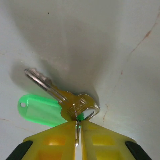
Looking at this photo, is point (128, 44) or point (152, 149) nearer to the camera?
point (128, 44)

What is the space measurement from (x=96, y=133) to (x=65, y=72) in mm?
39

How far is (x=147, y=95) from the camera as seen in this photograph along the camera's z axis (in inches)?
3.05

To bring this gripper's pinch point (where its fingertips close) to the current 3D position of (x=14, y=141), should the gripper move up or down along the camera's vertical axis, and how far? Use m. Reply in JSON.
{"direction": "down", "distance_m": 0.026}

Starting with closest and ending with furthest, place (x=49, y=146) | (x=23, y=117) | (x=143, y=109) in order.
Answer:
(x=49, y=146), (x=143, y=109), (x=23, y=117)

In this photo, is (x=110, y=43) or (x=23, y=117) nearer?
(x=110, y=43)

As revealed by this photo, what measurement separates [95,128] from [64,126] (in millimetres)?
19

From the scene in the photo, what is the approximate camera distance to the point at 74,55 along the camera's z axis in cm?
7.5

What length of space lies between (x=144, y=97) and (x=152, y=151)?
0.156 ft

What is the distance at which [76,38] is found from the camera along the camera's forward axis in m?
0.071

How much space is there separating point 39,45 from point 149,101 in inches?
2.89

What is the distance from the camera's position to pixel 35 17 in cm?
7.0

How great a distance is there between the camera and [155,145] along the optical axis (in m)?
0.093

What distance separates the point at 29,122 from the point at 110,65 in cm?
8.1

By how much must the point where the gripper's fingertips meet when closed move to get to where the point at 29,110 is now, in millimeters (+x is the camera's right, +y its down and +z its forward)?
(-38, -10, 6)

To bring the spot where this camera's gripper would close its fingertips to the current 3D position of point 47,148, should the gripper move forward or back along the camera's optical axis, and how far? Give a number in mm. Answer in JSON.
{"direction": "back", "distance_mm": 35}

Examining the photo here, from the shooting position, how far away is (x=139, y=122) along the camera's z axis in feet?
0.285

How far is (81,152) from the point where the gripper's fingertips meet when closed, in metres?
0.033

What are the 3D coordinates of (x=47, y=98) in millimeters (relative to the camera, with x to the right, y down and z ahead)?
(-23, 13, 92)

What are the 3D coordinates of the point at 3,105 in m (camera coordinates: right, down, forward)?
(-0.062, 0.020, 0.104)

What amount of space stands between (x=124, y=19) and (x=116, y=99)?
0.150ft

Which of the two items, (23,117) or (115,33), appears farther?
(23,117)

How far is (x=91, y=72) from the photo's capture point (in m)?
0.078

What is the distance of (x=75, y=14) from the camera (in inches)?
2.58

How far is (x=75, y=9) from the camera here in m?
0.064

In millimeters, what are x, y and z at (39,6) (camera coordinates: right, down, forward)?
(-21, -38, 67)

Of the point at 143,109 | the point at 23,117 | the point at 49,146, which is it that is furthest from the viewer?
the point at 23,117
